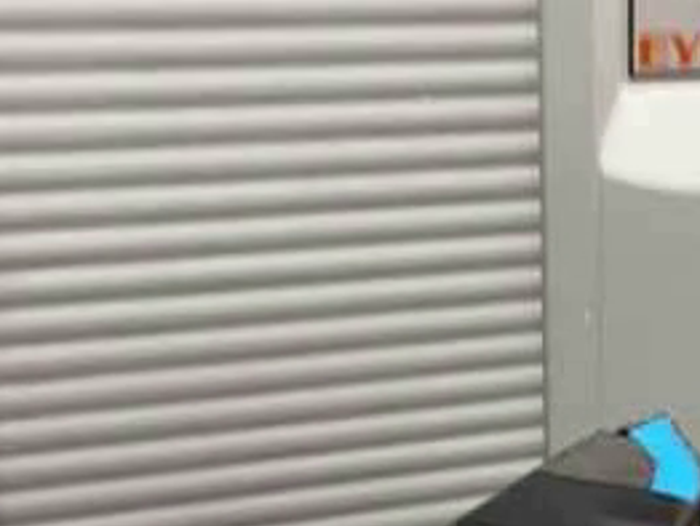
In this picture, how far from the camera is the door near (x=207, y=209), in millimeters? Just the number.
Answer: 242
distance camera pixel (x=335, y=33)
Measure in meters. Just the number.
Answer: 0.240
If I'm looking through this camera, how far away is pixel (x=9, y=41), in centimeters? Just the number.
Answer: 23.0
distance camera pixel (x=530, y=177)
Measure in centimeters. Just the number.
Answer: 25.2
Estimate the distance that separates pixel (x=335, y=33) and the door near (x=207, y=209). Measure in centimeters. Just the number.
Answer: 4.3
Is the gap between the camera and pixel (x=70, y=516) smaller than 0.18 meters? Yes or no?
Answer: No.
